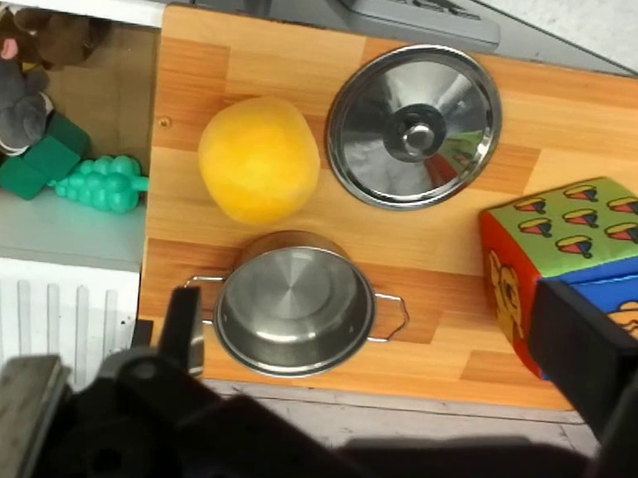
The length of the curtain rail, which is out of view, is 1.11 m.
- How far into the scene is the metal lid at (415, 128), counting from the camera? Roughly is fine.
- It's about 34 centimeters away.
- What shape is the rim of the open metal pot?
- The rim of the pot is round.
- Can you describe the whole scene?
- A wooden surface seen from above holds an empty metal pot, a shiny lid, a soft yellow-orange rounded object and a colourful cube with pictures on it. To the left are some stuffed animals and green toys, and dark gripper parts show along the bottom of the view.
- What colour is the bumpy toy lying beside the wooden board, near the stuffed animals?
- Turquoise green
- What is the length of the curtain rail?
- The curtain rail is 1.11 m long.
